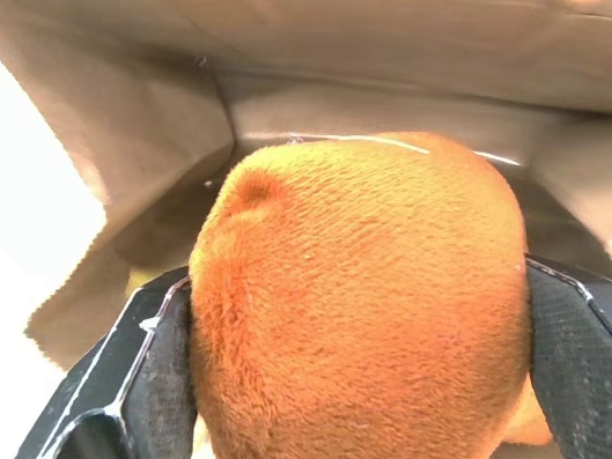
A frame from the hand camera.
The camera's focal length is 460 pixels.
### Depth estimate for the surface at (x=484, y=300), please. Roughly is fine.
Its depth is about 3 inches.

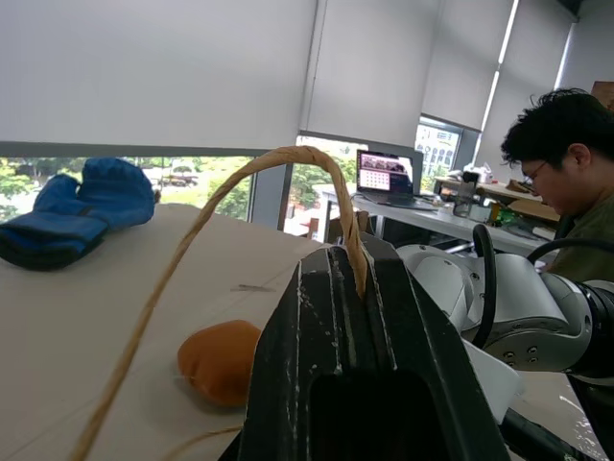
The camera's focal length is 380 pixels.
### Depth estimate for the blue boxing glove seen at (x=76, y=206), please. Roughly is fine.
Its depth is about 22 inches.

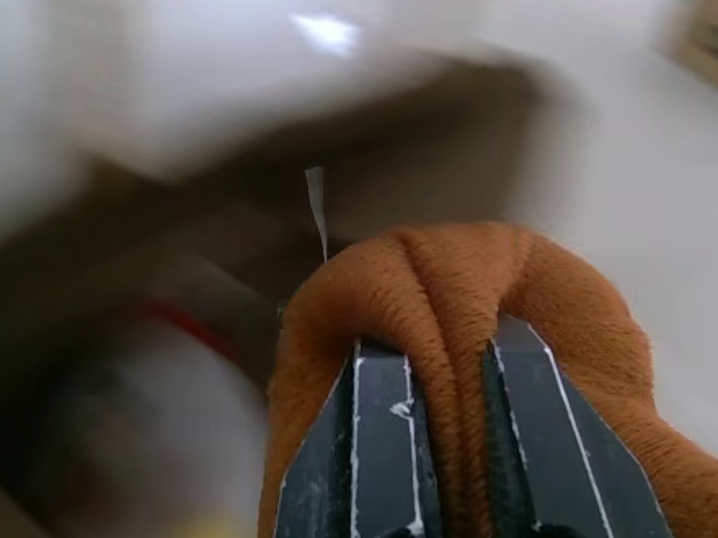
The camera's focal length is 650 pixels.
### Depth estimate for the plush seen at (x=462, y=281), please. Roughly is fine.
Its depth is about 4 inches.

